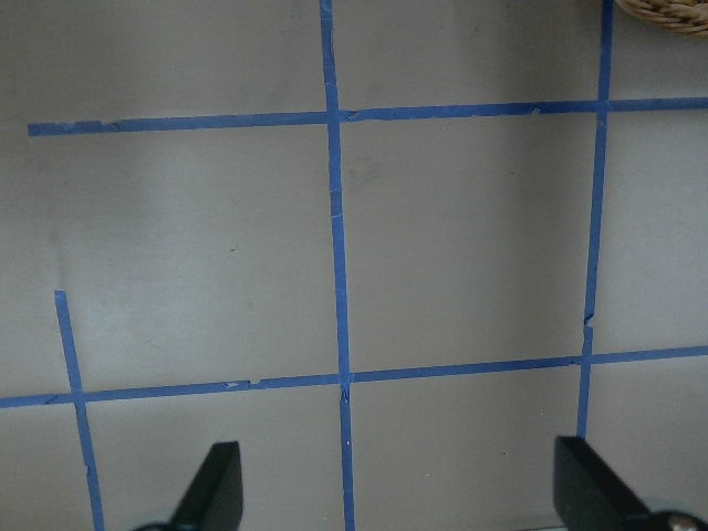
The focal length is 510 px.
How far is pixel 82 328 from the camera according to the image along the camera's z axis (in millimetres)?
454

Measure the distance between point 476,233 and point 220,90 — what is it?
252 mm

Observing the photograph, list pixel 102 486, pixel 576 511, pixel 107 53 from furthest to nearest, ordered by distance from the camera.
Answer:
1. pixel 102 486
2. pixel 107 53
3. pixel 576 511

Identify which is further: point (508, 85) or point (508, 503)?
point (508, 503)

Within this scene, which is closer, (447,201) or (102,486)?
(447,201)

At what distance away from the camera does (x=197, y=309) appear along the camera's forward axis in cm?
46.0

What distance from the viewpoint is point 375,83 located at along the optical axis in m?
0.427

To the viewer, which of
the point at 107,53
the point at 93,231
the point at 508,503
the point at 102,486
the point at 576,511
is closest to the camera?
the point at 576,511

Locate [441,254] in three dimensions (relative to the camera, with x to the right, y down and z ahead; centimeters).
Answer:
(7.9, -1.1, 46.7)

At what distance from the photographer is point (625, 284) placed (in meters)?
0.489

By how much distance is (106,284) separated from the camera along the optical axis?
0.447m

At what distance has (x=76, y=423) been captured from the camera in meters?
0.473

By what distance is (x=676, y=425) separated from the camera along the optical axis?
532mm

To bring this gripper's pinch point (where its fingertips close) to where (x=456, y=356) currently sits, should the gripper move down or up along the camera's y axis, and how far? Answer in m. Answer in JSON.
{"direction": "down", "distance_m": 0.028}

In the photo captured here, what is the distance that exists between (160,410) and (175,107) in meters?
0.272

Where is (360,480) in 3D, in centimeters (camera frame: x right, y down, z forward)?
(0.5, 21.4, 51.6)

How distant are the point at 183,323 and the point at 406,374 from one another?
0.213 metres

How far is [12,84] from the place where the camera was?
0.405 metres

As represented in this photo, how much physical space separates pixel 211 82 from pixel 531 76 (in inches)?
10.53

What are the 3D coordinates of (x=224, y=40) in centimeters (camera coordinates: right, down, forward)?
(-10.5, -18.2, 41.0)

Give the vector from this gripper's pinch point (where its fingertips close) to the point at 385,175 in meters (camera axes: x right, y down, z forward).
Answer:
(0.014, -0.138, 0.285)

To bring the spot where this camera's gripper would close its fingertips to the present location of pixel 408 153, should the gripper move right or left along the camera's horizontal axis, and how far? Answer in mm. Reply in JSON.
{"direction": "right", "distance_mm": 34}

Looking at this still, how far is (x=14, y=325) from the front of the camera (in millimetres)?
448

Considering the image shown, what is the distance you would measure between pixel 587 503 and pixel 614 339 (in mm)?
428

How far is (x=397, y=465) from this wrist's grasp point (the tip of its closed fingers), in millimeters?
383

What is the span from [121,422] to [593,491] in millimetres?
458

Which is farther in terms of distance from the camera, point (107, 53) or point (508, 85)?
point (508, 85)
